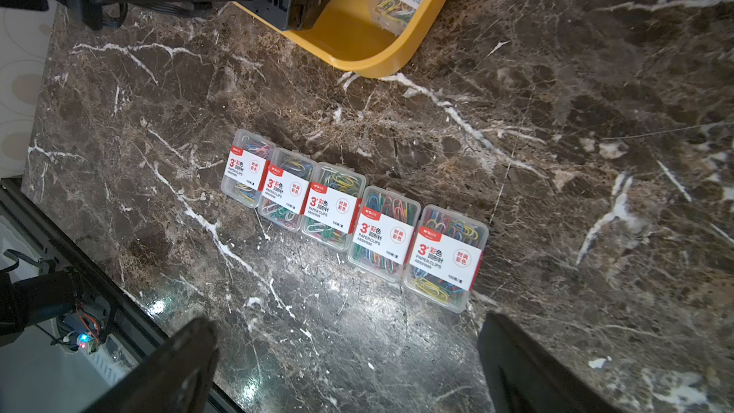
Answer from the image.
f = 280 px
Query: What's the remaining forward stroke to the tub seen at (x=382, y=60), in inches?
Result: 5.9 in.
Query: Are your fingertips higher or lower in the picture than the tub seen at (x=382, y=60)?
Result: Lower.
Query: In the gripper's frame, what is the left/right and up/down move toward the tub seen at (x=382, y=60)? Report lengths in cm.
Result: Right: 2.3 cm, then up: 6.4 cm.
